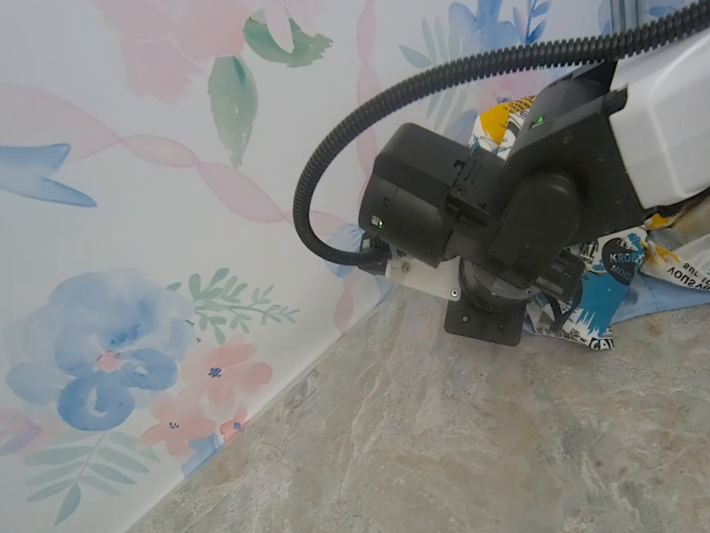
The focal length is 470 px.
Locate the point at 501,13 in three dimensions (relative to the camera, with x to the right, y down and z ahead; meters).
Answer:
(0.192, -0.297, 0.615)

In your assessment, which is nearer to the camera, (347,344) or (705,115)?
(705,115)

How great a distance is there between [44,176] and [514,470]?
0.44m

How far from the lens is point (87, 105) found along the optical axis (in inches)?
17.31

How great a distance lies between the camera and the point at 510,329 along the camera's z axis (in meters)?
0.38

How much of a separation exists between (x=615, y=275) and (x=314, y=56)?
0.36m

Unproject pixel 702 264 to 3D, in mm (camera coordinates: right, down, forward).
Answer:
(302, -3, 369)

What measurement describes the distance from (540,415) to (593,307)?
0.10m

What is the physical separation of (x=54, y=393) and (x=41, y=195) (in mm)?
167

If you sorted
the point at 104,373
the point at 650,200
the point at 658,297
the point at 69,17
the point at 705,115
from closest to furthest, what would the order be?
the point at 705,115 → the point at 650,200 → the point at 658,297 → the point at 69,17 → the point at 104,373

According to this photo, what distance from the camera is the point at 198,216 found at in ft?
1.63

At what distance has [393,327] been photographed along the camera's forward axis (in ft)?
1.79

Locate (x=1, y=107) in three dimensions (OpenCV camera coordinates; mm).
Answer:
(-260, -107, 416)

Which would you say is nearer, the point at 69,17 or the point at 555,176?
the point at 555,176

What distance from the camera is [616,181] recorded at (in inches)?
7.93

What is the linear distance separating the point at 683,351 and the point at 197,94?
0.48 meters

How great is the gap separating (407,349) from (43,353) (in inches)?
13.20

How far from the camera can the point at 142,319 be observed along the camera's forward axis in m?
0.49

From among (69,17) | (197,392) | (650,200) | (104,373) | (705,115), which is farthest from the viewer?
(197,392)

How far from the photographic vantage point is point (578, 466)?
0.32 meters

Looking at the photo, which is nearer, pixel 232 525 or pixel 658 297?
pixel 658 297

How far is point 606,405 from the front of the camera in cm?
34.6

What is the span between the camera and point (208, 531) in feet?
1.47
